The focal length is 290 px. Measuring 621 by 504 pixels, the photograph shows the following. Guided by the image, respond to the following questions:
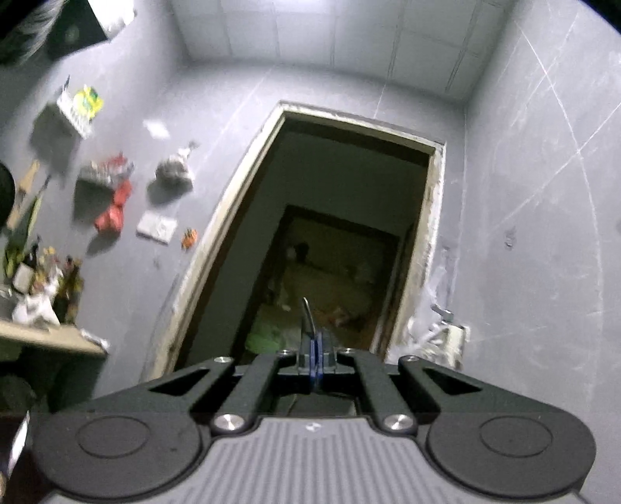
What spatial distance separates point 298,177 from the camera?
2.284 meters

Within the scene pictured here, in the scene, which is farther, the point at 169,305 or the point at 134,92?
the point at 134,92

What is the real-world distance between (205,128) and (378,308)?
164.3 centimetres

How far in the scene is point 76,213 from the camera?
0.991 meters

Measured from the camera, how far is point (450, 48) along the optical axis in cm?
89.3

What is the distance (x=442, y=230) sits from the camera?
0.944m

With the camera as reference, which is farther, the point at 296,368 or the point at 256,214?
the point at 256,214

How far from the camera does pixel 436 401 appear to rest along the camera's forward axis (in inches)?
2.41

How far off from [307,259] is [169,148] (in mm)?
1402

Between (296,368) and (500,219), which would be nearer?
(296,368)

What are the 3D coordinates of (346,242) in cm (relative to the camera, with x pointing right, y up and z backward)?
(25.2, 23.0, -230.9)

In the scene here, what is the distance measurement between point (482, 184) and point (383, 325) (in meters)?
1.365

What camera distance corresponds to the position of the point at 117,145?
1101mm

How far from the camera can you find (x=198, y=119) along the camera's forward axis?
44.48 inches

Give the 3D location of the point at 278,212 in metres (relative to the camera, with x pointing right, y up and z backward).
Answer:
(-0.304, 0.476, -2.305)

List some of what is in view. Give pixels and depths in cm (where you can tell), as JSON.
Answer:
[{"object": "doorway", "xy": [322, 249], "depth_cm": 229.3}, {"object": "dark spoon", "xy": [307, 318]}]

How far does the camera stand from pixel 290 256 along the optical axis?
2275 millimetres

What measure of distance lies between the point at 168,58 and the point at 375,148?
128.7 centimetres
